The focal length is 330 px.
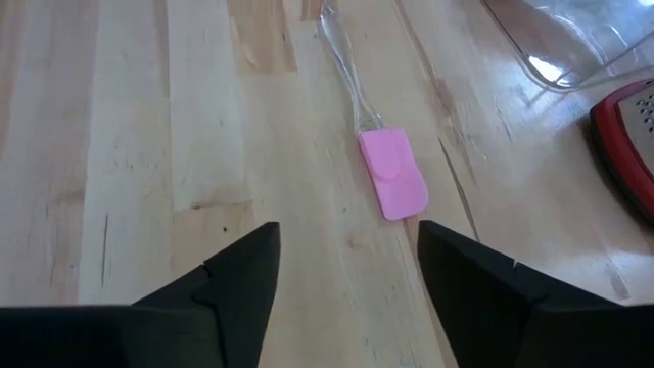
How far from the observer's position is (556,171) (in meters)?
0.24

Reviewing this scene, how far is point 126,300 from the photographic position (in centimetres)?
16.7

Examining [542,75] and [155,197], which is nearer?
[155,197]

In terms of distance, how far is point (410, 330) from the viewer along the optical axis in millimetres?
181

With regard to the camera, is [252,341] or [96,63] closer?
[252,341]

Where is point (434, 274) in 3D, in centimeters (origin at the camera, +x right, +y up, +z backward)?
(3.1, -2.6, -9.4)

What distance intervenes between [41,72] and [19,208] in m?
0.09

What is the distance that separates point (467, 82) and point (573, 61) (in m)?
0.11

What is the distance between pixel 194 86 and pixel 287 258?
0.429ft

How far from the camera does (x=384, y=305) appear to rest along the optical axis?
184mm

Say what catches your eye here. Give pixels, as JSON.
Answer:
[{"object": "clear handle", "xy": [341, 61]}]

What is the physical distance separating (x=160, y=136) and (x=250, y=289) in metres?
0.16

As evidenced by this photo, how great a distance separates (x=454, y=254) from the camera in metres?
0.08

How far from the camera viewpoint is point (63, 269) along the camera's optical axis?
0.17 meters

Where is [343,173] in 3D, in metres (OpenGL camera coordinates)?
(0.012, 0.006, -0.212)

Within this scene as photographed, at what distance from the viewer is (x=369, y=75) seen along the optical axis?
247mm

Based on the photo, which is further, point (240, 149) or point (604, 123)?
point (604, 123)

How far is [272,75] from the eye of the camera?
0.771 feet
